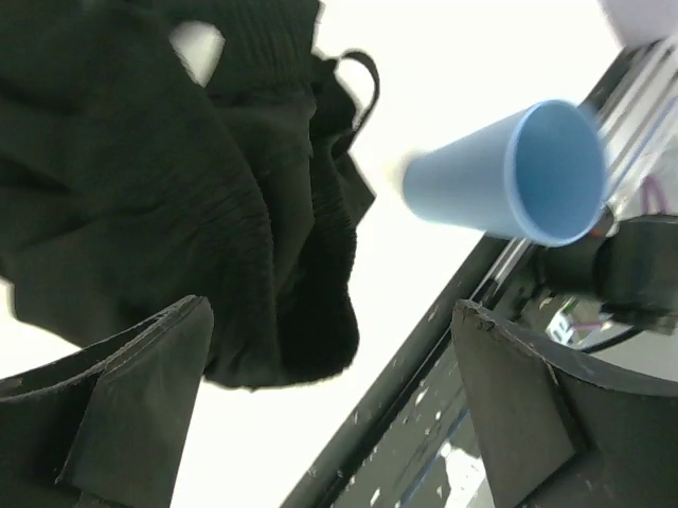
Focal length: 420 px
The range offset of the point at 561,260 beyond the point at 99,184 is 17 centimeters.
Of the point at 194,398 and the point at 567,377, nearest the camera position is the point at 567,377.
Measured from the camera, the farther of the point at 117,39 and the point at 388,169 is the point at 388,169.
